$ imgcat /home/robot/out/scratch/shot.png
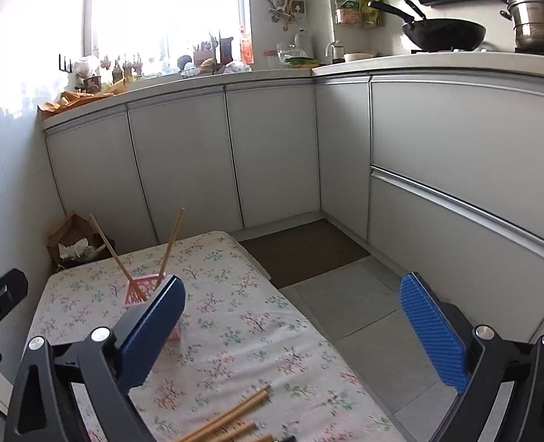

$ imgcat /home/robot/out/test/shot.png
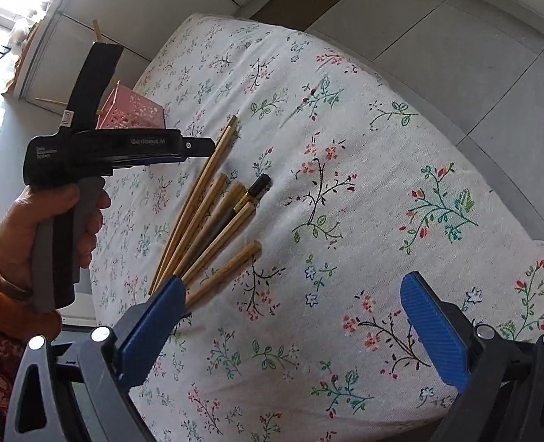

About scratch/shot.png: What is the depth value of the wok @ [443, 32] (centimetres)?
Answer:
56.5 cm.
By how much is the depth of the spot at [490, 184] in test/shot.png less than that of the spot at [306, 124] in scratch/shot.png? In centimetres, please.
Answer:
80.2 cm.
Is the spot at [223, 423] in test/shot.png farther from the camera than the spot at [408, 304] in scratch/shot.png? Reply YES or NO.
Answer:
YES.
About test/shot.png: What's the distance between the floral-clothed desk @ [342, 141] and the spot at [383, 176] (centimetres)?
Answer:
4.1 cm.
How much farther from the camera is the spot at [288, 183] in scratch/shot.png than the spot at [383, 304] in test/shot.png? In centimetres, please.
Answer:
109.5 cm.
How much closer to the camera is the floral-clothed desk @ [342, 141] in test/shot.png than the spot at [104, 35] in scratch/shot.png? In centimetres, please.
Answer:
95.4 cm.
